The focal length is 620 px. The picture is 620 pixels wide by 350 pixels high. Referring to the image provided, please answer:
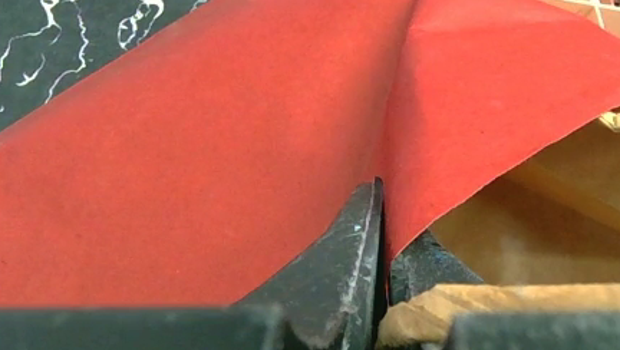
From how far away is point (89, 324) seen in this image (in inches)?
1.46

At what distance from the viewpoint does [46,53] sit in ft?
1.39

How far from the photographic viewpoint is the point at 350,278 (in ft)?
0.30

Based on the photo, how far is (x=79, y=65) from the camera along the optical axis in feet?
1.39

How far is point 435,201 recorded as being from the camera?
0.316ft

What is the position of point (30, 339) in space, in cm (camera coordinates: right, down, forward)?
(-1.5, 0.9, 3.7)

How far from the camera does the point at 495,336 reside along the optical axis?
0.110 ft

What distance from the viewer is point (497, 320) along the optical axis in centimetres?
3.4

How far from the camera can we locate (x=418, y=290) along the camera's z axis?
0.09m

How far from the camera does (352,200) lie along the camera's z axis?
13.1 centimetres
